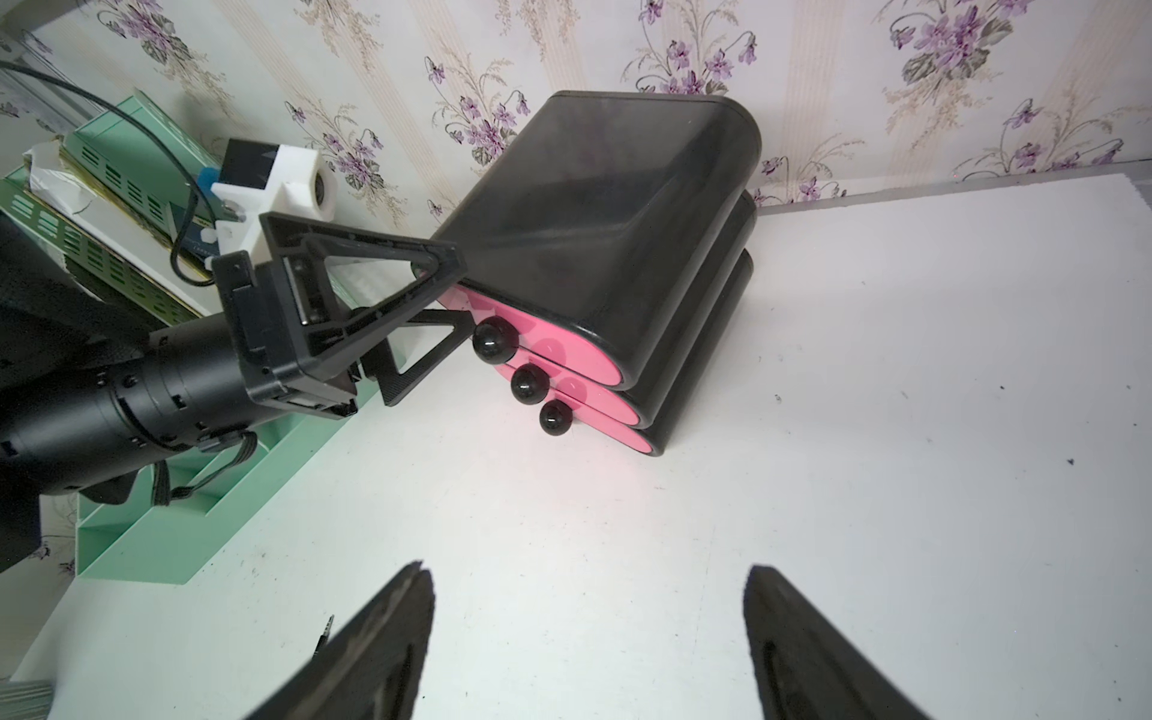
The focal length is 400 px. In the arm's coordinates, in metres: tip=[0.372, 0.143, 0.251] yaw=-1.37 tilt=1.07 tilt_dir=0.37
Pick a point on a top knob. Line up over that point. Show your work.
Top knob: pixel (492, 340)
Spot straight below the gripper: (679, 624)
Error right in the picture: about -0.082 m
Error up in the picture: about 0.136 m
Picture right, in the arm's axes = (cos(yaw), sin(yaw)) = (cos(-1.37), sin(-1.37)) = (0.199, -0.980)
Picture up, in the arm's axes = (-sin(yaw), cos(yaw)) = (0.980, 0.199)
Move = error right * picture right + error up * picture up = -0.082 * (0.199, -0.980) + 0.136 * (0.980, 0.199) = (0.117, 0.107) m
Target = tip + move = (0.372, 0.143) + (0.117, 0.107) = (0.489, 0.250) m
Distance to move = sqrt(0.117^2 + 0.107^2) = 0.159 m
Lined up before the move (within 0.02 m)? 0.159 >= 0.02, so no
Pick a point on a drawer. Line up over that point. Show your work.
Drawer: pixel (612, 237)
Spot straight below the gripper: (679, 624)
Error right in the picture: about 0.000 m
Error up in the picture: about 0.176 m
Picture right, in the arm's axes = (cos(yaw), sin(yaw)) = (cos(-1.37), sin(-1.37)) = (0.199, -0.980)
Picture up, in the arm's axes = (-sin(yaw), cos(yaw)) = (0.980, 0.199)
Move = error right * picture right + error up * picture up = 0.000 * (0.199, -0.980) + 0.176 * (0.980, 0.199) = (0.172, 0.035) m
Target = tip + move = (0.372, 0.143) + (0.172, 0.035) = (0.544, 0.178) m
Distance to move = sqrt(0.172^2 + 0.035^2) = 0.176 m
Lined up before the move (within 0.02 m)? 0.176 >= 0.02, so no
